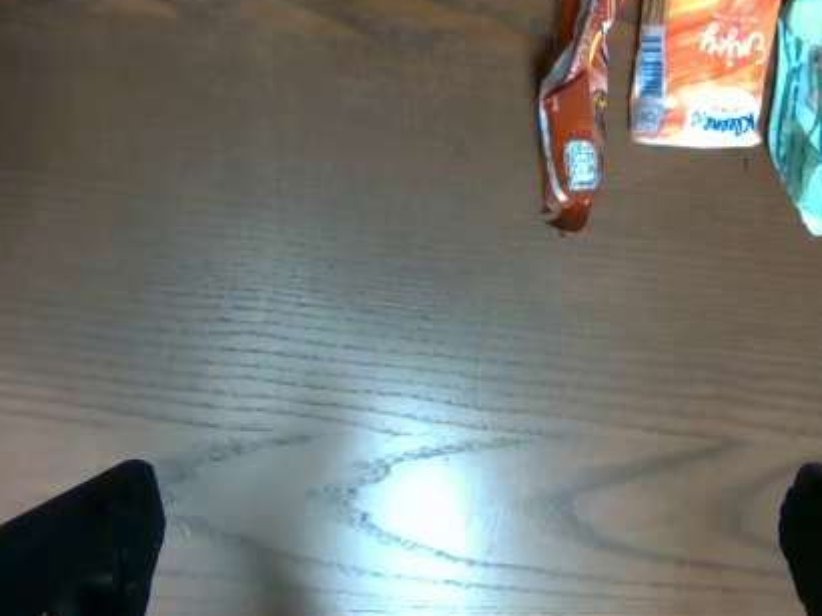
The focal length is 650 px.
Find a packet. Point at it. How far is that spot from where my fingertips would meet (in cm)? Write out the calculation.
Where the fingertips would meet: at (464, 498), depth ≈ 9.5 cm
Packet: at (712, 3), depth ≈ 25.6 cm
Ahead = object depth − fingertip depth = 25.6 − 9.5 = 16.1 cm
Right of the fingertips ≈ 9.7 cm
Down from the fingertips ≈ -13.9 cm
Distance = √(ahead² + right² + down²) = √(16.1² + 9.7² + (-13.9)²) = 23.4 cm
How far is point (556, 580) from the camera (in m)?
0.35
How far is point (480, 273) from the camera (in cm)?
30.2
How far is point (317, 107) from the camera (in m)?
0.28
